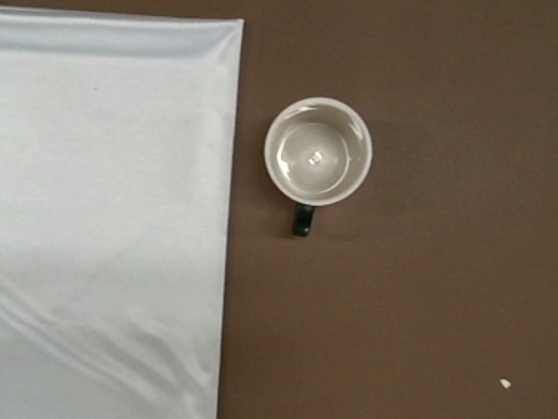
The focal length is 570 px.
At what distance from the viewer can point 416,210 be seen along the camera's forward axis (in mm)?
590

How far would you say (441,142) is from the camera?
595mm

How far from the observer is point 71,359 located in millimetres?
569

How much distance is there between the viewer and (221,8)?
604 millimetres

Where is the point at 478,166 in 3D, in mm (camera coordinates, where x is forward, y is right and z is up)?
(593, 204, 43)

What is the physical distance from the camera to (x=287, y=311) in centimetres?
58.4

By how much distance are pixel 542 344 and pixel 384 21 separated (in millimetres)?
369

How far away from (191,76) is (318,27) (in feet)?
0.464

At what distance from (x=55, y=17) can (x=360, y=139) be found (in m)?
0.338

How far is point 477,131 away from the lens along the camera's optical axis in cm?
59.6

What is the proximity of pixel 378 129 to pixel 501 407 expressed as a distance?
314mm

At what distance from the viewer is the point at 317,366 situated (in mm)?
583

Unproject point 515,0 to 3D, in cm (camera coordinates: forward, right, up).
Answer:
(60.2, 24.2, 21.3)

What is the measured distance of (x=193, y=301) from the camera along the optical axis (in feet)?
1.928

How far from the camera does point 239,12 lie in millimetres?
604

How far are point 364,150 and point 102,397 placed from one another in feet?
1.179

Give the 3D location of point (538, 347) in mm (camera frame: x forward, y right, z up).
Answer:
(582, 264, -141)

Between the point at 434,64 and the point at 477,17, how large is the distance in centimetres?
6.5
